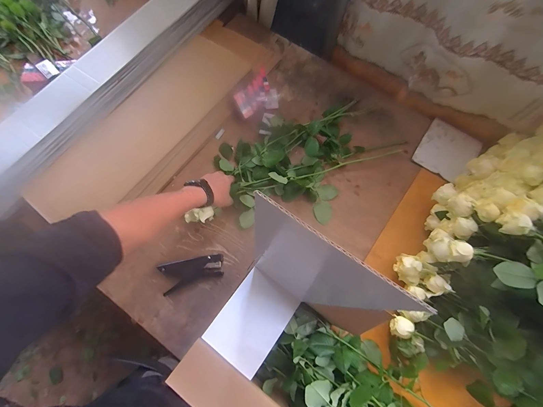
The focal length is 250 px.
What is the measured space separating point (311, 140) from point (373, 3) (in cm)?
35.6

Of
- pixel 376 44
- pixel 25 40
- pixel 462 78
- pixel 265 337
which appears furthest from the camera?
pixel 25 40

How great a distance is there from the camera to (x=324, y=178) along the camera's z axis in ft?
2.237

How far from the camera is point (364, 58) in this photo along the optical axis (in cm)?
74.3

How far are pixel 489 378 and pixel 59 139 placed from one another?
1114 mm

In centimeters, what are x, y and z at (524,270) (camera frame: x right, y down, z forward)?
(45.2, 11.9, 44.5)

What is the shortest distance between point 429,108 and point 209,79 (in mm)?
651

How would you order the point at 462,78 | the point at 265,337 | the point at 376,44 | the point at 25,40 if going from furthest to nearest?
the point at 25,40
the point at 376,44
the point at 462,78
the point at 265,337

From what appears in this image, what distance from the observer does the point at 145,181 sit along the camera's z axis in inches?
24.84

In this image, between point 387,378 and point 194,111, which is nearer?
point 387,378

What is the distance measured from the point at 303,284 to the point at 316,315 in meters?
0.072

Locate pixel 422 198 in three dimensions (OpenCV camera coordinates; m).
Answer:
(0.396, -0.013, 0.656)

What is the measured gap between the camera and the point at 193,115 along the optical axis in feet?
2.415

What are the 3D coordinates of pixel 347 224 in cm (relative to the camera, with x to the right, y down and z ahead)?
(19.5, 5.6, 64.7)

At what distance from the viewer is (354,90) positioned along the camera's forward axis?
760 mm

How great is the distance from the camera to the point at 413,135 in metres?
0.717

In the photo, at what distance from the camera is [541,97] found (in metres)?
0.558

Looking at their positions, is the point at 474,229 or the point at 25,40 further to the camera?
the point at 25,40

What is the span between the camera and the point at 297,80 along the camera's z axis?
78.1 cm

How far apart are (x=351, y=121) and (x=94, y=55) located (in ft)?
2.455

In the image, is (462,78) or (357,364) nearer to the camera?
(357,364)

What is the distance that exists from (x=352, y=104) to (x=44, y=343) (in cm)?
168.4

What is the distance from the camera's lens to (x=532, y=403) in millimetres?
490
